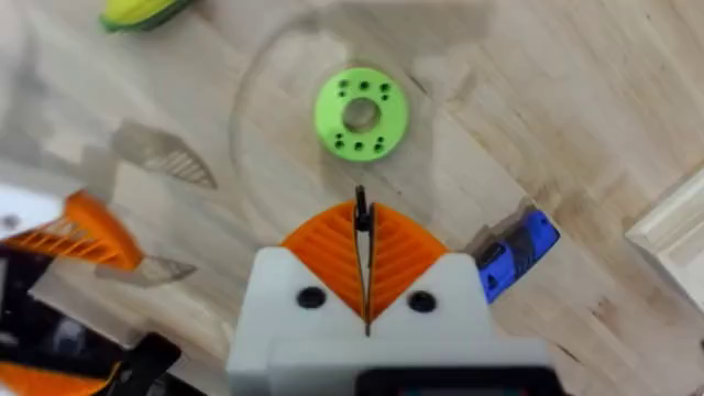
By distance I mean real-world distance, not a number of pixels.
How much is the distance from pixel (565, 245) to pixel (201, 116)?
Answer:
0.422 m.
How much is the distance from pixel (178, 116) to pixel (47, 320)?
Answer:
0.288 m.
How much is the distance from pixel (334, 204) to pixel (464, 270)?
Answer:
0.285 m.
